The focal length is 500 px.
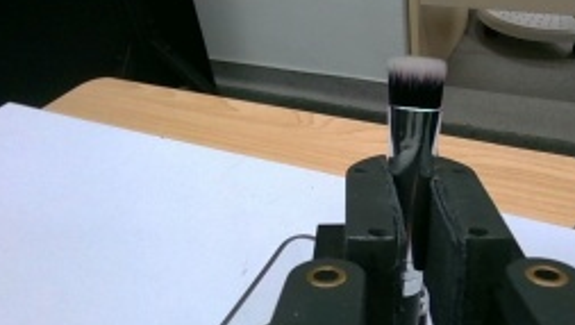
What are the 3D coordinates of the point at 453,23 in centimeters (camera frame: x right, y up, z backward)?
(58.8, 49.3, -168.9)

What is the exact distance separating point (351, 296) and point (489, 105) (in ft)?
5.015

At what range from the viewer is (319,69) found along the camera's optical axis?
1.632m

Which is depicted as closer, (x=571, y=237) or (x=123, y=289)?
(x=571, y=237)

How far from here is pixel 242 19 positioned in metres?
1.675

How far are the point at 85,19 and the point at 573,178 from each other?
1.430 m

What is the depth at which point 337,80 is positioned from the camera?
5.283 ft

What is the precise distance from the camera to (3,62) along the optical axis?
1339 mm

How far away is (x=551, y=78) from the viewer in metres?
1.511

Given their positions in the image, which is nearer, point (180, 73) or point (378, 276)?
point (378, 276)

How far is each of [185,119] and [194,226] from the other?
0.588 feet

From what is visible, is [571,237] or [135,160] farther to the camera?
[135,160]

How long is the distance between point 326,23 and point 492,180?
1250 mm

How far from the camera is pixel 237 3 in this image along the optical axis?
164.3 centimetres

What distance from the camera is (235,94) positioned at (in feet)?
5.684

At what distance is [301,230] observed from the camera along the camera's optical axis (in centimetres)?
31.4

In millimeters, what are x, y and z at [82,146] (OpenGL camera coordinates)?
(-170, 13, -448)
